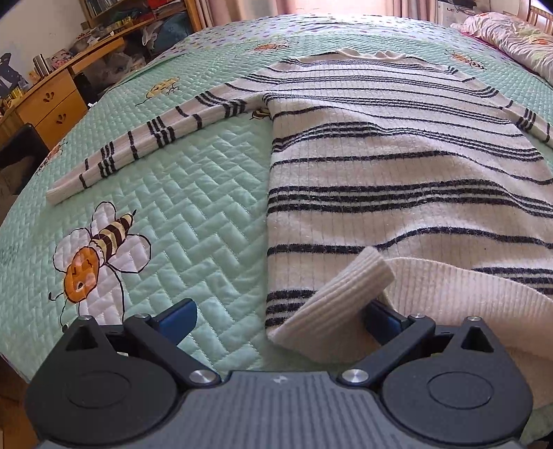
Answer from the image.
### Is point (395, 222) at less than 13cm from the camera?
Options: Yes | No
No

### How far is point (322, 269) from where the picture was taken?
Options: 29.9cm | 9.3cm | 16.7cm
16.7cm

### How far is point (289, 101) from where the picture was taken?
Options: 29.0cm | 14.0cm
29.0cm

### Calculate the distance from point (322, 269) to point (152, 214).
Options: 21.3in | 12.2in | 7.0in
7.0in

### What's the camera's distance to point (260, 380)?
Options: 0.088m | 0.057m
0.057m

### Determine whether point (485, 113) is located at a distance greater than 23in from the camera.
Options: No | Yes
No

